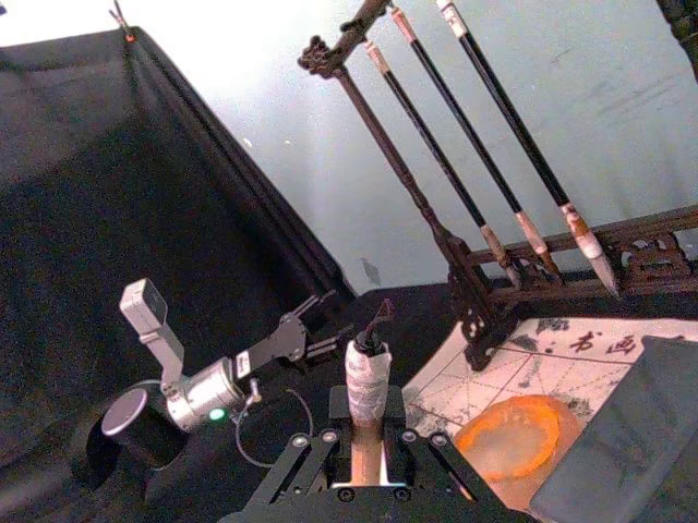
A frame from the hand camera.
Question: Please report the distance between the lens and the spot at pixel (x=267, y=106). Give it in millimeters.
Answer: Maybe 839 mm.

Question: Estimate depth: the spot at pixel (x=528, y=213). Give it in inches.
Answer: Maybe 19.7 in.

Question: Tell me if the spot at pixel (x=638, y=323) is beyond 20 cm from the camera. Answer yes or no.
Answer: Yes.

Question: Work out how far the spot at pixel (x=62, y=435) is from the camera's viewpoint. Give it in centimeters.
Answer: About 49.0 cm.

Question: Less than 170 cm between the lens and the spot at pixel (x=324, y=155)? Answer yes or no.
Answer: Yes.

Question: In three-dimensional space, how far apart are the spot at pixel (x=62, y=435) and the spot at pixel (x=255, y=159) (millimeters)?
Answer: Approximately 729 mm.

